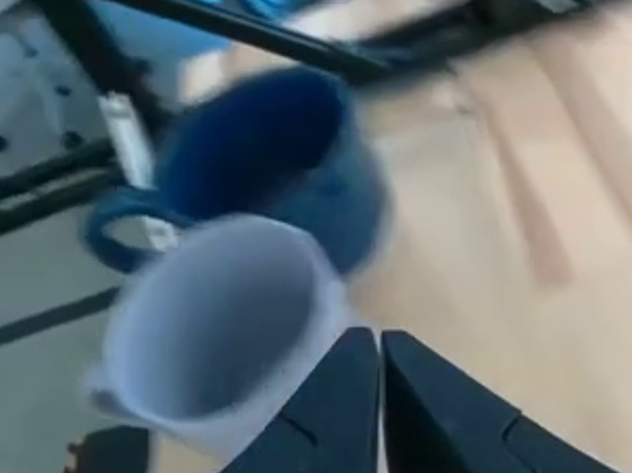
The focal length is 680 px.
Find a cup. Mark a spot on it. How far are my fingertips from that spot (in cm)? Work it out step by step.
Where the fingertips would meet: pixel (394, 356), depth ≈ 10.9 cm
Cup: pixel (232, 313), depth ≈ 27.0 cm
Ahead = object depth - fingertip depth = 27.0 - 10.9 = 16.1 cm
Right of the fingertips ≈ -4.9 cm
Down from the fingertips ≈ 1.0 cm
Straight-line distance = √(ahead² + right² + down²) = √(16.1² + (-4.9)² + 1.0²) = 16.9 cm
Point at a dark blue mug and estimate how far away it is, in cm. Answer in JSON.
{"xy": [263, 153], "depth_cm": 36.1}
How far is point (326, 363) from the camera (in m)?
0.090
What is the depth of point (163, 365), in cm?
25.9
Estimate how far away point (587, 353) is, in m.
0.450
